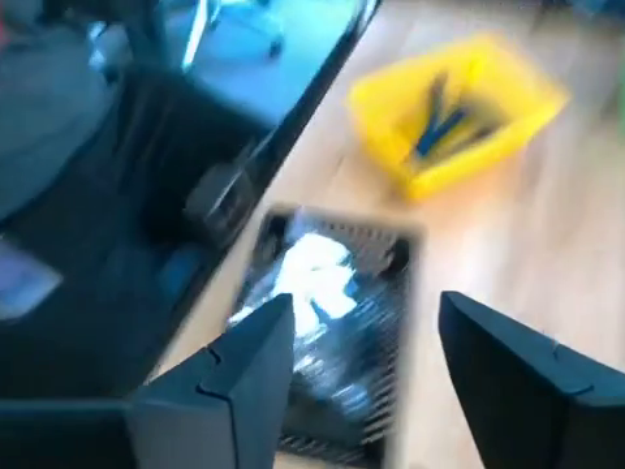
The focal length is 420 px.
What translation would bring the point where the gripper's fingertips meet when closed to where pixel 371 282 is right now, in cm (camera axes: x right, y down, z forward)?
(2.5, 1.5, 18.3)

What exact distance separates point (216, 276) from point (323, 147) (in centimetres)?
15.7

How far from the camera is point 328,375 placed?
26.5 cm

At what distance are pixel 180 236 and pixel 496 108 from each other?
0.32 m

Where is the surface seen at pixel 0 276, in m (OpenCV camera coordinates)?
(-0.295, 0.040, 0.411)

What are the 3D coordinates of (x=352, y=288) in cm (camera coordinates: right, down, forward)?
(2.8, 3.7, 29.0)

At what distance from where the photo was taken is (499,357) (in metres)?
0.07

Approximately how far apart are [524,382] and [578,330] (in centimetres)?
28.3

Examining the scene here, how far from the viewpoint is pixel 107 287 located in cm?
36.2

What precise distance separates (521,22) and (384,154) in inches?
11.09

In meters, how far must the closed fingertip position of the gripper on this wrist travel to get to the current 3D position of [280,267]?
0.20

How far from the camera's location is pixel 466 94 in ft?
1.35

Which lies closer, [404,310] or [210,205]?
[404,310]

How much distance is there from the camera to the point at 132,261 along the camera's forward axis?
1.208 ft

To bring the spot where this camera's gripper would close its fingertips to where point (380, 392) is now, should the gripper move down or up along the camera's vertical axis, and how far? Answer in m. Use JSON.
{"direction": "down", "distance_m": 0.081}

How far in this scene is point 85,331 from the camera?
34.5 centimetres

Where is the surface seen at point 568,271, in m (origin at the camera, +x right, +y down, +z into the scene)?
(0.201, 0.029, 0.319)

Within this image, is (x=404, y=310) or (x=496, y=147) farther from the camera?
(x=496, y=147)

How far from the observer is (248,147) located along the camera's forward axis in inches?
15.23

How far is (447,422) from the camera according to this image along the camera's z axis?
0.27 m

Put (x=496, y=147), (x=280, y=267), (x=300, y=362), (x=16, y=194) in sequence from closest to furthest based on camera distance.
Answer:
(x=300, y=362)
(x=280, y=267)
(x=496, y=147)
(x=16, y=194)

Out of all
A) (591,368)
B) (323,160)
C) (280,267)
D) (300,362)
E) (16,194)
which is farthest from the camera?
(16,194)

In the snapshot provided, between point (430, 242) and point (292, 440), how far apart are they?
18.2 cm

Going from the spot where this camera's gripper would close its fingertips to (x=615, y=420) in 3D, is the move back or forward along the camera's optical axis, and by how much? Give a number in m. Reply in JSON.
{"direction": "back", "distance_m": 0.061}

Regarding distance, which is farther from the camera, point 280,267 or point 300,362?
point 280,267

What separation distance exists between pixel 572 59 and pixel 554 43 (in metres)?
0.03

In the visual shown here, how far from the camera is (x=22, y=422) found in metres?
0.04
